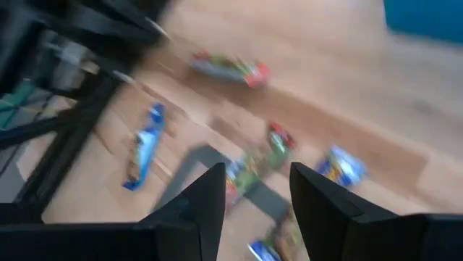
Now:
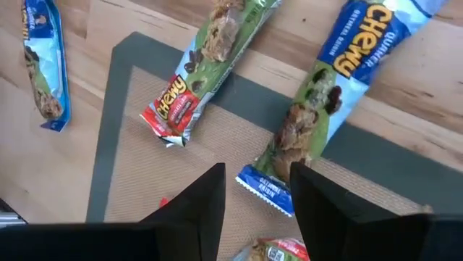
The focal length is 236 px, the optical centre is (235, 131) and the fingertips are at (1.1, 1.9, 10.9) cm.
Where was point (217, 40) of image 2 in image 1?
[256, 163]
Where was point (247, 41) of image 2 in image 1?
[272, 167]
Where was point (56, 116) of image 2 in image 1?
[136, 180]
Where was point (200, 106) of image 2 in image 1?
[236, 199]
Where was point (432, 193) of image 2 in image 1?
out of view
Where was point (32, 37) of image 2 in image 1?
[143, 131]
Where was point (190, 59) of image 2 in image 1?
[238, 169]
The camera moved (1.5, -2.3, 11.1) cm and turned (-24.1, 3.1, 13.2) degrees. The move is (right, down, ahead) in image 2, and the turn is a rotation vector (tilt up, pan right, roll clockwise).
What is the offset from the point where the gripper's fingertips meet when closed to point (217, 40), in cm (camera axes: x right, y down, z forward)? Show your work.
Match in image 1: (256, 163)
Lens distortion: small
Without the rotation = (256, 163) rotated by (24.1, -3.1, -13.2) degrees = (239, 58)
Shift in x = 239 − 217 = 22 px
Pixels from centre = 239 − 235 = 4 px
Depth = (focal length × move right − pixels from centre × move ahead) ÷ shift = (236 × 1.5 − 4 × 11.1) ÷ 22 = (354 − 44.4) ÷ 22 = 309.6 ÷ 22 = 14.1 cm
Right of the camera = (x − centre x) × depth ÷ focal length = (217 − 235) × 14.1 ÷ 236 = -1.1 cm
Down from the camera = (y − centre y) × depth ÷ focal length = (40 − 131) × 14.1 ÷ 236 = -5.4 cm
From the fingertips = (right, down, depth) − fingertips = (-1.1, -5.4, 14.1) − (1.1, 1.9, 10.9) = (-2.2, -7.3, 3.2) cm
Would closing now pinch that exact spot? no
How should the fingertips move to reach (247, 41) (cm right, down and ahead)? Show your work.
Match in image 1: (272, 167)
Lens distortion: small
Without the rotation = (272, 167) rotated by (24.1, -3.1, -13.2) degrees = (256, 59)
Shift in y = 59 − 41 = 18 px
Pixels from centre = 59 − 131 = -72 px
Depth = (focal length × move down − pixels from centre × move ahead) ÷ shift = (236 × (-2.3) − (-72) × 11.1) ÷ 18 = (-542.8 − (-799.2)) ÷ 18 = 256.4 ÷ 18 = 14.2 cm
Right of the camera = (x − centre x) × depth ÷ focal length = (247 − 235) × 14.2 ÷ 236 = 0.7 cm
Down from the camera = (y − centre y) × depth ÷ focal length = (41 − 131) × 14.2 ÷ 236 = -5.4 cm
From the fingertips = (right, down, depth) − fingertips = (0.7, -5.4, 14.2) − (1.1, 1.9, 10.9) = (-0.4, -7.3, 3.3) cm
Would closing now pinch that exact spot? no
